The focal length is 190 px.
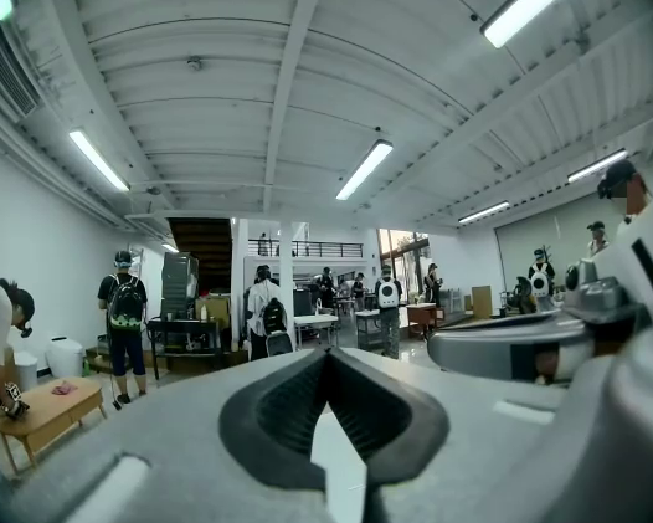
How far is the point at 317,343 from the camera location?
3184 mm

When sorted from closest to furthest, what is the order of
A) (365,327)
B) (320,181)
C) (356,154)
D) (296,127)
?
(296,127)
(356,154)
(320,181)
(365,327)

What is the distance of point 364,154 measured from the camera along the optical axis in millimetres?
2087

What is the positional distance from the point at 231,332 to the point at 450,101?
13.529 feet

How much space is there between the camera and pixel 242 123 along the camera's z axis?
1489 mm

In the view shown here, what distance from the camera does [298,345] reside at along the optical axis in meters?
2.898

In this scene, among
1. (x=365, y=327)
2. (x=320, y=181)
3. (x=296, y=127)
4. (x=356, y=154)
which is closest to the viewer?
(x=296, y=127)

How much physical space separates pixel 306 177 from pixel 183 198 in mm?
2134

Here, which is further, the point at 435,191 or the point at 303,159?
the point at 435,191

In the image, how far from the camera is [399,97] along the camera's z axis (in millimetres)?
1287

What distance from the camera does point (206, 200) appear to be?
9.086 ft

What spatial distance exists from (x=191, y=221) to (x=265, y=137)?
8.200 feet

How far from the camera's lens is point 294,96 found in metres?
1.283

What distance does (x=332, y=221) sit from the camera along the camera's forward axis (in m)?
3.617

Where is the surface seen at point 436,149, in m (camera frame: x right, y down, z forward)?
(1.337, -1.359, 1.893)

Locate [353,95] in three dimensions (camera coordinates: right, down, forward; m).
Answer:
(0.231, -1.438, 1.295)

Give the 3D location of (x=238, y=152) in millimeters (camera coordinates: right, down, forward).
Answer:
(-1008, -1260, 1869)

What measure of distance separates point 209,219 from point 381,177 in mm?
3229

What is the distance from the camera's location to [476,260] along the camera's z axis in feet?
14.639

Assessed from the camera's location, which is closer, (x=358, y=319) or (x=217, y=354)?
(x=217, y=354)

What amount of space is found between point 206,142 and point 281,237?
186.0 cm

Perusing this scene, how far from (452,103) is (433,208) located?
259.8 centimetres

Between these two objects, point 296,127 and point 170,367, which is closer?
point 296,127
